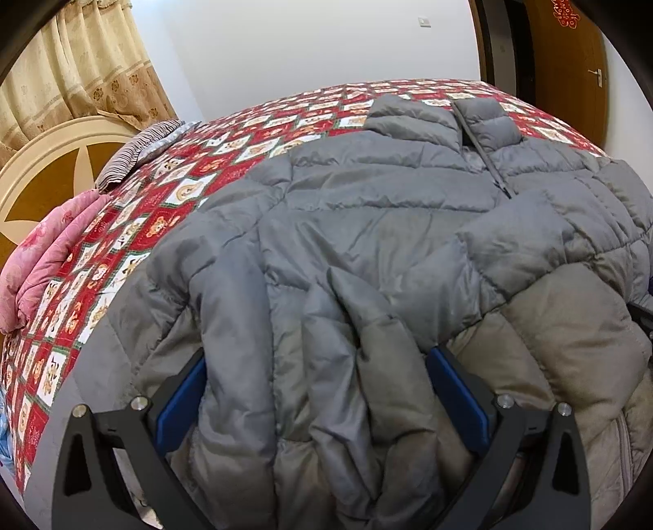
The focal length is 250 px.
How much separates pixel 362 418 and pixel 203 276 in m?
0.081

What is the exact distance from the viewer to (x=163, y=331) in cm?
11.1

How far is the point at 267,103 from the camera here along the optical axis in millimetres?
920

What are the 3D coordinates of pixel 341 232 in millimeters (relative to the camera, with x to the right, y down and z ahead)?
(12, -24, 130)

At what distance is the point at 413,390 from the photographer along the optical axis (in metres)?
0.069

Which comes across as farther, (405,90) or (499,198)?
(405,90)

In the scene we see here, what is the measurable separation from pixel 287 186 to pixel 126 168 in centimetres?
110.4

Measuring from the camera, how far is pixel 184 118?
1.501 m

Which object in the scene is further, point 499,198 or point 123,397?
point 499,198

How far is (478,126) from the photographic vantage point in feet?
0.614

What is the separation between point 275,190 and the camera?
186mm

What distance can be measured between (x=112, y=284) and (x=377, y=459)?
332 mm

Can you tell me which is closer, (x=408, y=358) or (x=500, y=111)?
(x=408, y=358)

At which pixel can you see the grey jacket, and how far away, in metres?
[367, 228], 0.131 metres

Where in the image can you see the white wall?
(310, 45)

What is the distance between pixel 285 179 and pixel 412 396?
18.3cm

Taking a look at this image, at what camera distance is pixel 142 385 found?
10.0cm

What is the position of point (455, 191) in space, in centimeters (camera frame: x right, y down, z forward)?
(9.4, -6.0, 14.6)

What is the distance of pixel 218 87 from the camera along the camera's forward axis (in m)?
1.552
